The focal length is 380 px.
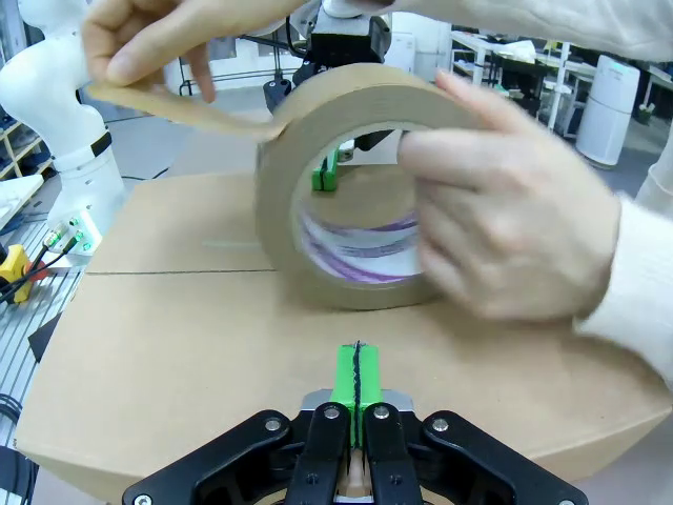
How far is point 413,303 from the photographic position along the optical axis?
0.667ft

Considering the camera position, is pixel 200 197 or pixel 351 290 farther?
pixel 200 197

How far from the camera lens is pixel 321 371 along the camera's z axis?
16.1 cm

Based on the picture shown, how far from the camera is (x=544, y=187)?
0.138 m

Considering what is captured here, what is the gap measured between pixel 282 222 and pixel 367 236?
7.5 cm

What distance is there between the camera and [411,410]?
0.104 meters

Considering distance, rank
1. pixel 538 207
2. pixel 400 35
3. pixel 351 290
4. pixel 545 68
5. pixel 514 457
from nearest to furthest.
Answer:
pixel 514 457, pixel 538 207, pixel 351 290, pixel 545 68, pixel 400 35

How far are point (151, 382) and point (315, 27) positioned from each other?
28.2 cm

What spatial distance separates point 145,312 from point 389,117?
164 millimetres

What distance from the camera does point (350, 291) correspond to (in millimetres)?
195

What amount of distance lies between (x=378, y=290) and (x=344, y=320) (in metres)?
0.023

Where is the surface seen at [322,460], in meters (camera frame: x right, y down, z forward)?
(-0.004, 0.047, 0.082)

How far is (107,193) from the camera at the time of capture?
1.903 ft

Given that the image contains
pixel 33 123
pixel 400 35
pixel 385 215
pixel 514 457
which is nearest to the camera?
pixel 514 457

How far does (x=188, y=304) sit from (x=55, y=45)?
514mm

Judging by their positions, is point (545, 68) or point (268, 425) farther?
point (545, 68)

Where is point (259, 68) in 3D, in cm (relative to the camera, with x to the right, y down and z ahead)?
(-82.3, -202.6, 358.4)

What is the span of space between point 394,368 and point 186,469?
105 mm

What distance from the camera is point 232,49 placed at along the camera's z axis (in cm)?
341.3

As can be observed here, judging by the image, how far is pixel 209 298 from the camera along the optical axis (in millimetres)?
206

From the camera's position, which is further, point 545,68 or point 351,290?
point 545,68

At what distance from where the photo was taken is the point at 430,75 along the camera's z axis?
3689 millimetres

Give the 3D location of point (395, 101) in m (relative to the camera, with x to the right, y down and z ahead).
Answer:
(0.023, -0.065, 0.143)
